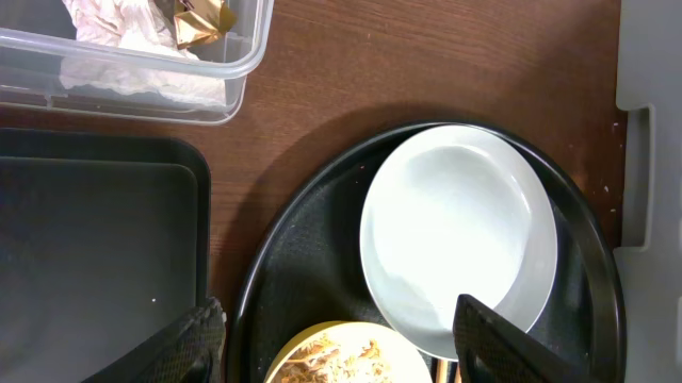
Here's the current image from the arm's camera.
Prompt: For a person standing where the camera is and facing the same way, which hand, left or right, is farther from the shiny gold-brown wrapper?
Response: right

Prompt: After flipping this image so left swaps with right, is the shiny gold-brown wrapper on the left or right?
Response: right

